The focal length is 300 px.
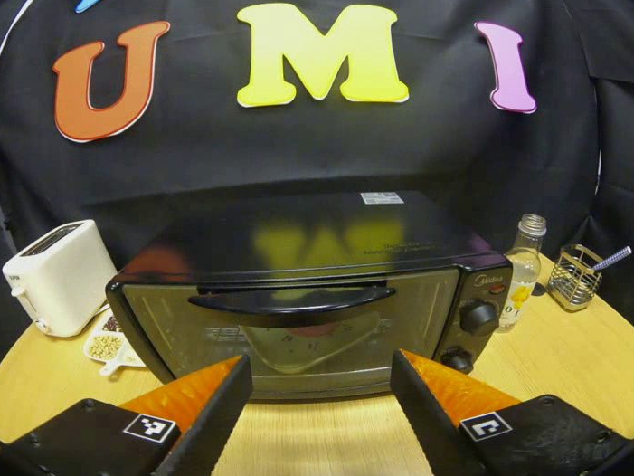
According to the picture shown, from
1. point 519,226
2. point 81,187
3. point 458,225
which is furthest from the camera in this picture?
point 81,187

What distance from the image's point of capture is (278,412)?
0.786 feet

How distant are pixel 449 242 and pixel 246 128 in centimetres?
40.8

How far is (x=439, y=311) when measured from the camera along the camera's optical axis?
7.47 inches

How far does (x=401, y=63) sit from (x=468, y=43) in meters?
0.192

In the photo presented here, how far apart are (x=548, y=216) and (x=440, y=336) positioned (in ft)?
2.202

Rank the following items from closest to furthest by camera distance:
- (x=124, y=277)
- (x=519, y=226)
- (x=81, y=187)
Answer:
(x=124, y=277), (x=519, y=226), (x=81, y=187)

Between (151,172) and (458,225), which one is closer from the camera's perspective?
(458,225)

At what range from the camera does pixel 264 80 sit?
0.437 metres

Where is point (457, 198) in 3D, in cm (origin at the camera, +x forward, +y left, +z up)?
(55.3, -29.5, 9.5)

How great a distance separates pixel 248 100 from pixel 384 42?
0.292 m

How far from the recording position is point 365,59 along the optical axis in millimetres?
437

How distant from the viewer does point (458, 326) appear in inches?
7.69

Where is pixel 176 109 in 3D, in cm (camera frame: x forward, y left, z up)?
(43.1, 25.5, 26.2)

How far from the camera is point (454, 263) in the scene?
175mm

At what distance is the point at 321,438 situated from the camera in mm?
208

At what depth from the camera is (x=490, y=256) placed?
0.180 metres

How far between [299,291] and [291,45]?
50.2cm

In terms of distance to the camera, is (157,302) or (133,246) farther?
(133,246)

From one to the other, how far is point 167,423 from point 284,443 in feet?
0.671

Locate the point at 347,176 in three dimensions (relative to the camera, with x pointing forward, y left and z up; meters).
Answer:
(0.510, -0.055, 0.126)

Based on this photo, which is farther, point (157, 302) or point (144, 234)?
point (144, 234)

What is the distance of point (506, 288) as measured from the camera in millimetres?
181
